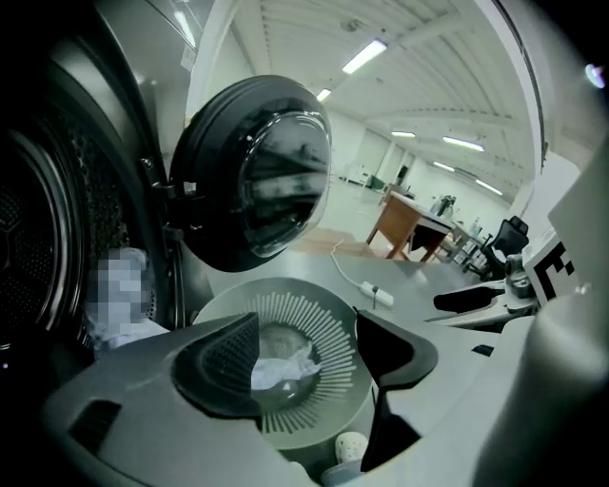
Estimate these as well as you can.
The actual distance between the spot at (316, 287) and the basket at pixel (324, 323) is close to 13 cm.
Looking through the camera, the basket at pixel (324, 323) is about 38 cm away.
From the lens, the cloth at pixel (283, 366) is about 34 cm away.
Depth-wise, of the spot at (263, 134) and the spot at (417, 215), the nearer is the spot at (263, 134).
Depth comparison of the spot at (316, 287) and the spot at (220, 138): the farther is the spot at (316, 287).
